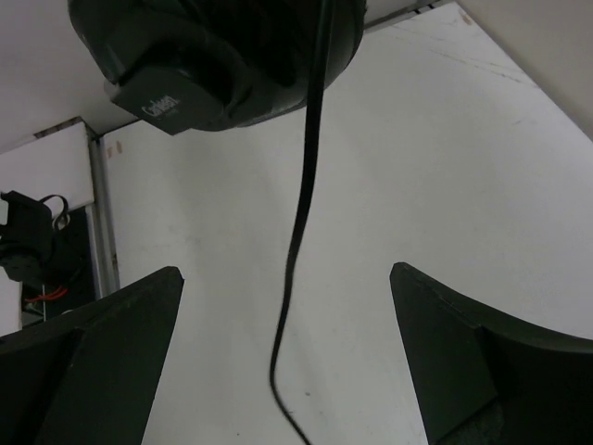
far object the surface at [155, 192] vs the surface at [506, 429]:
surface at [155, 192]
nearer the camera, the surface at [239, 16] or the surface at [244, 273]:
surface at [239, 16]
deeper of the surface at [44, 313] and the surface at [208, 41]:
surface at [44, 313]
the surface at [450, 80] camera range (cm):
59.2
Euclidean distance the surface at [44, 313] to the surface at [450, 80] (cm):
71.7
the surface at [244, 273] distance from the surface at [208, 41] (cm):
40.5
